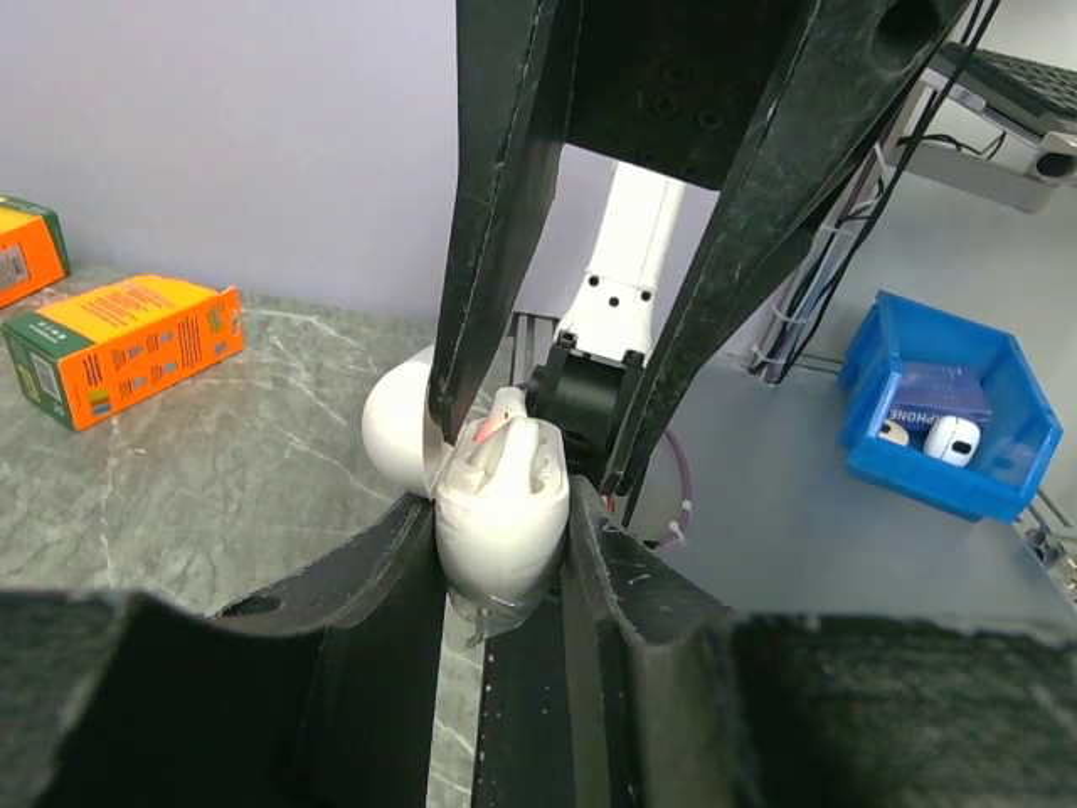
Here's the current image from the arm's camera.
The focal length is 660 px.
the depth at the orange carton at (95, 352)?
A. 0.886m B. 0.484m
B

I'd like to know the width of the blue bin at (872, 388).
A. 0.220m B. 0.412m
A

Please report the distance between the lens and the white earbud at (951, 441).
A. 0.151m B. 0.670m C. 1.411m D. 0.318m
B

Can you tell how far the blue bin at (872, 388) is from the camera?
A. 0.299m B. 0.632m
B

